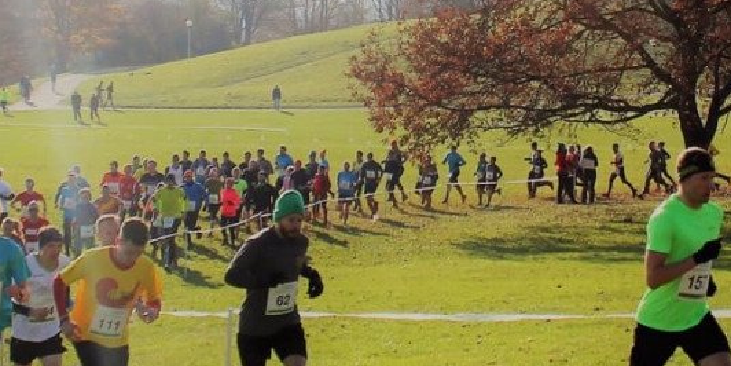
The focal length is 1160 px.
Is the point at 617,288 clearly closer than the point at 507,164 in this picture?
Yes

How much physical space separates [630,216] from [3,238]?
23.3m

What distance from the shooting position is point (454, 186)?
37.3m

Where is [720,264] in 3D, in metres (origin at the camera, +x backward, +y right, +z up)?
(-22.93, 7.17, -1.65)

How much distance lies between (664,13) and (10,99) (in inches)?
2324

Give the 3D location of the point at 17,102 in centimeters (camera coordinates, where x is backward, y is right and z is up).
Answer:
(-7830, -2280, 530)

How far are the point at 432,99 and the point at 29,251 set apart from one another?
13.8 metres

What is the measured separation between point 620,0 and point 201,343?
64.2 feet

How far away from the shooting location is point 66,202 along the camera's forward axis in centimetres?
2633

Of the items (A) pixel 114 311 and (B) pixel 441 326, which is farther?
(B) pixel 441 326

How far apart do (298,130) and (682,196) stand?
50960mm

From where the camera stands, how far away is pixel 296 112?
68.9 meters

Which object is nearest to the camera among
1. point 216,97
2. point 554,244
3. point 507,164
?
point 554,244

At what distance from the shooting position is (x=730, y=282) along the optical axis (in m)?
19.1

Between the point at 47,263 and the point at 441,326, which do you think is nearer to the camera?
the point at 47,263

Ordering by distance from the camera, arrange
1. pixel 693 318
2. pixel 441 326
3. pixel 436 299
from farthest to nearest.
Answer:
pixel 436 299 > pixel 441 326 > pixel 693 318

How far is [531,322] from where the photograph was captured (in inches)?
599

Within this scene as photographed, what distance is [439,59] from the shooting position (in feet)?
101

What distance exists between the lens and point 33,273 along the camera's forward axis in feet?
39.8

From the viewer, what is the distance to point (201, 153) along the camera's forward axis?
33.3 meters

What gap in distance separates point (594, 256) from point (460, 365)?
1262 centimetres

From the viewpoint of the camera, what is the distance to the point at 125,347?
9924 mm

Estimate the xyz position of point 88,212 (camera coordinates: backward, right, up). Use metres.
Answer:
(-26.07, -6.05, -0.65)
